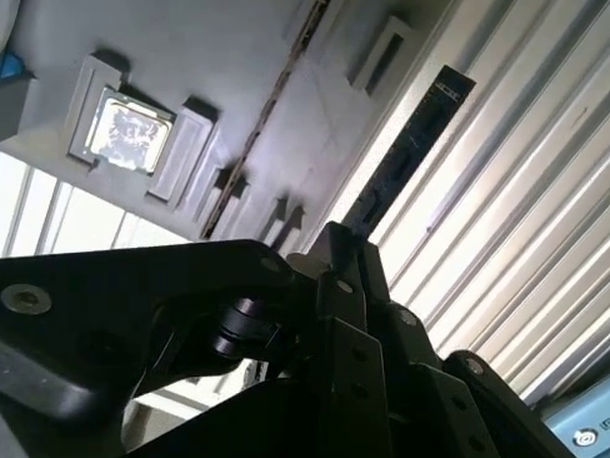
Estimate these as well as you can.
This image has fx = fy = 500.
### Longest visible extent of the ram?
around 5.4 cm

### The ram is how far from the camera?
around 14.1 cm

